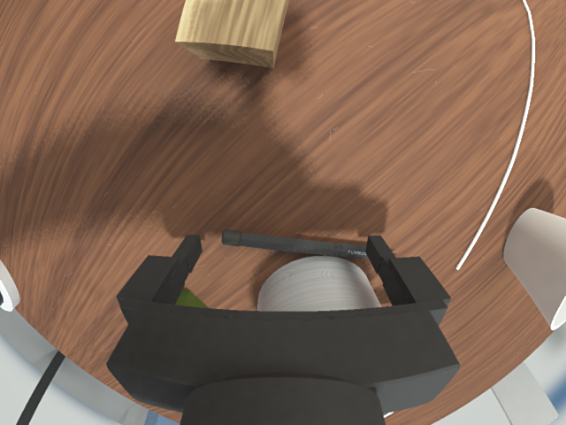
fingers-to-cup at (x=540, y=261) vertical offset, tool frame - Down by 1.0 centimeters
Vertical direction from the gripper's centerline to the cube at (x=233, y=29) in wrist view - Up
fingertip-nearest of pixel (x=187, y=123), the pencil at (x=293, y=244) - The pencil at (x=293, y=244)
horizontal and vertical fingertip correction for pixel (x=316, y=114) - Right by 1.7 centimeters / up by 7.0 centimeters
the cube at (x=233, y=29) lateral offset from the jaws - Left by 1.9 centimeters
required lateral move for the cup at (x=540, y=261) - Right
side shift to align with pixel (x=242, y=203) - Left by 2.4 centimeters
